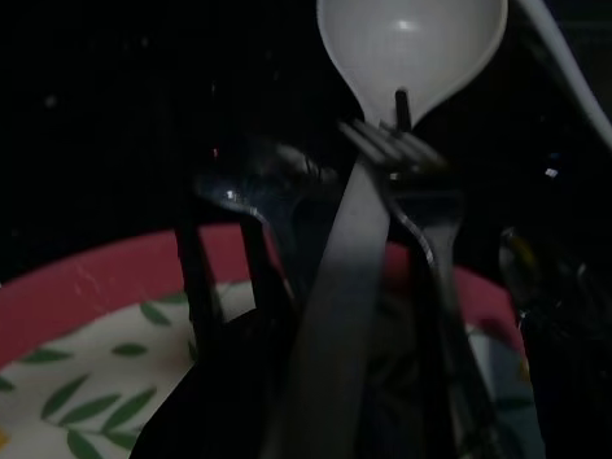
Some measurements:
**How far back from the lens is the spot at pixel 406,348? (Unit: centimeters) Format: JSON**
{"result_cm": 12.3}

**What is the distance between the camera and the spot at pixel 449,230? (Unit: centimeters) Format: JSON**
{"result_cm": 12.9}

**Of the two, the spot at pixel 467,407 and the spot at pixel 18,301, which one is farther back? Format: JSON**
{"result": "spot at pixel 18,301"}

**From the camera, how far is the spot at pixel 234,252? (Unit: centimeters) Format: JSON**
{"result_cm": 15.2}

**Camera distance of the spot at pixel 311,437? (Unit: centimeters) Format: JSON**
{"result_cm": 9.0}

**the spot at pixel 512,252 further than 10 cm from cam
Format: JSON**
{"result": true}

